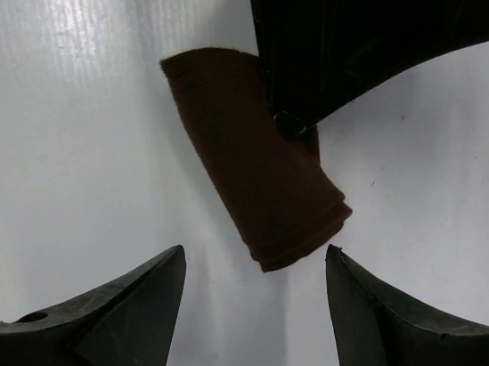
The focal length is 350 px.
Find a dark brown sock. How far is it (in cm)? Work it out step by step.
Pixel: (286, 208)
Endpoints: (208, 48), (313, 250)
Span in the image = √((313 − 208)² + (250 − 48)²) = 228 px
Physical span ≈ 9.4 cm
Distance = focal length × physical span ÷ span in the image = 350 × 9.4 ÷ 228 = 14.4 cm
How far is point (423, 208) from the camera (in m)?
0.208
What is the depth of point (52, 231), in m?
0.168
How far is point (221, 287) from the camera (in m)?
0.193
